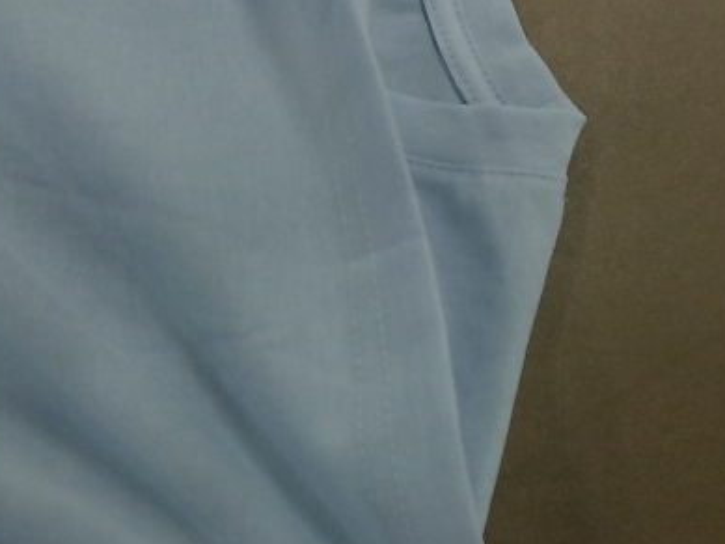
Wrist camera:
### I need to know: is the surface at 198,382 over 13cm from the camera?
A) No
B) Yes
B

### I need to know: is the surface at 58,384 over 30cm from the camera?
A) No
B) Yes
A

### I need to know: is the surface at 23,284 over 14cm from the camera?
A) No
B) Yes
B

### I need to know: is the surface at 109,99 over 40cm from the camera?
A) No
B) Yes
A

